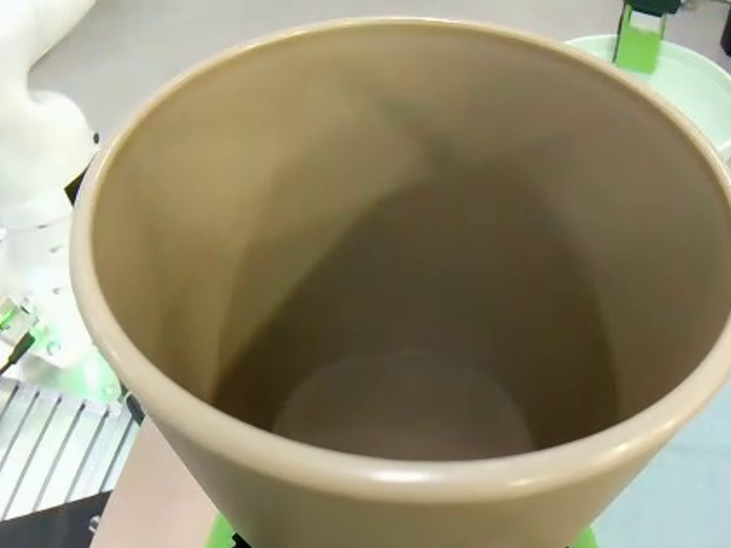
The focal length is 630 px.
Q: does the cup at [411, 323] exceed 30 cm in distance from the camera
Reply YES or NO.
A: NO
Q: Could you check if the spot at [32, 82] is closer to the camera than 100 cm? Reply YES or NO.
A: NO
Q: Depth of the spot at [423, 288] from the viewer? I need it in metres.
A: 0.146
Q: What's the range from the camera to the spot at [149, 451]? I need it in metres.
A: 0.379
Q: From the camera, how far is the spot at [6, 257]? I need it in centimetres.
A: 53.8
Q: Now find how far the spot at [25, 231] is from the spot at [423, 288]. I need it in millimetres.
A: 471
